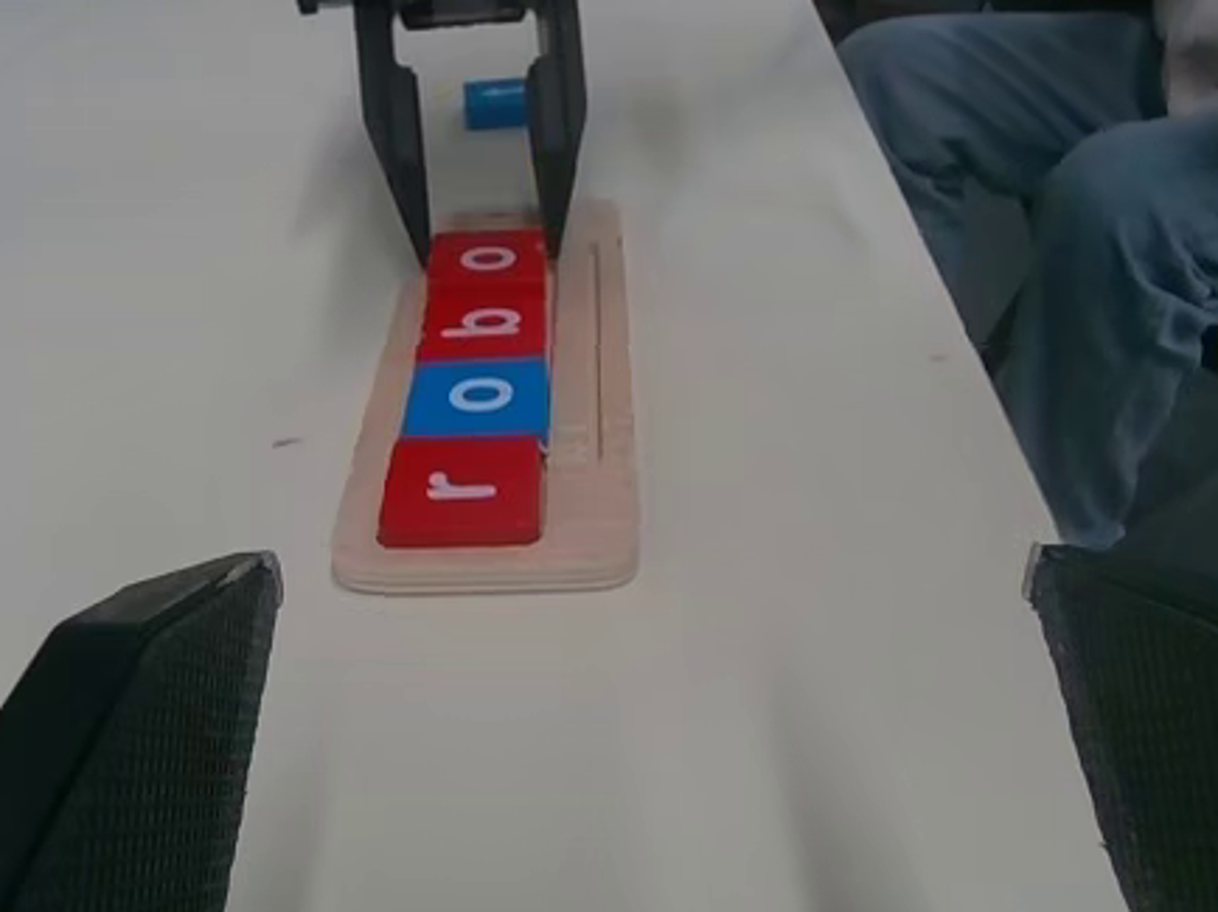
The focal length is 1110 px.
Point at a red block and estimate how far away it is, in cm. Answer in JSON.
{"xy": [461, 492], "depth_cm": 23.1}
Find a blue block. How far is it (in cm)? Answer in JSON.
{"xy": [498, 397], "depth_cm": 25.8}
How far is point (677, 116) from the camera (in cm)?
41.6
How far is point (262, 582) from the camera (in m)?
0.10
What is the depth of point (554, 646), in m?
0.21
